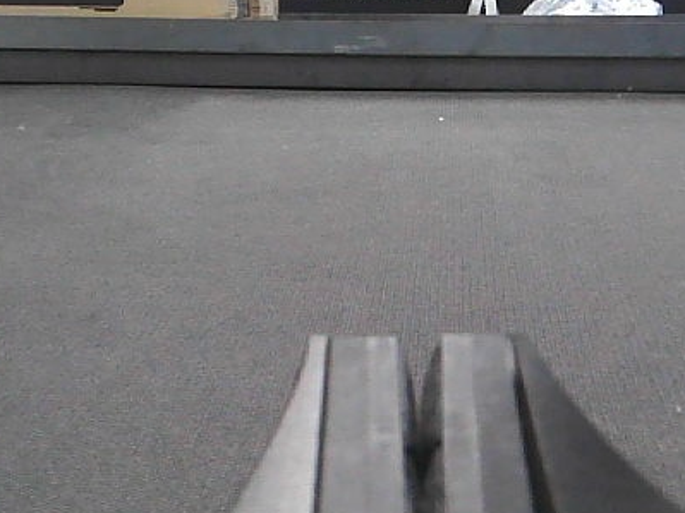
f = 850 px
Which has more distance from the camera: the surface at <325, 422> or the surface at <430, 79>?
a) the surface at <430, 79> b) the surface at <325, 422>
a) the surface at <430, 79>
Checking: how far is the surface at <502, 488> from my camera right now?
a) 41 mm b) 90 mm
b) 90 mm
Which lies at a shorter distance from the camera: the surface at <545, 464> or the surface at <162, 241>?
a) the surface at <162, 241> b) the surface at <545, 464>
b) the surface at <545, 464>
